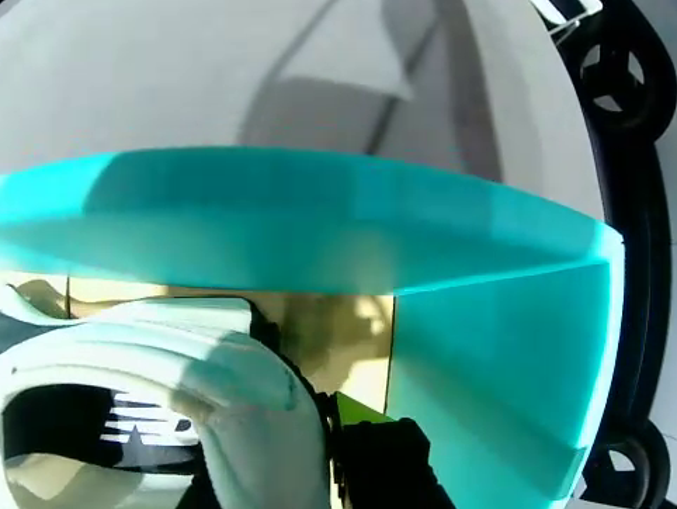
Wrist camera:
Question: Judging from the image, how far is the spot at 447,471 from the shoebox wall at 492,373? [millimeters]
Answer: My estimate is 52 mm.

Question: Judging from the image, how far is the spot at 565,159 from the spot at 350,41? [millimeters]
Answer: My estimate is 239 mm.

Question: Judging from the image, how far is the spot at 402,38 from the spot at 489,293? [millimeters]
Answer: My estimate is 232 mm.

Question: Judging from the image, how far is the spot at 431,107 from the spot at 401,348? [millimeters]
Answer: My estimate is 175 mm.

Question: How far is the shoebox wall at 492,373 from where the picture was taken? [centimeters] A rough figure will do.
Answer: About 8 cm from the camera.

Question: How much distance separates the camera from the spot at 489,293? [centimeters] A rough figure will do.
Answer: About 9 cm.

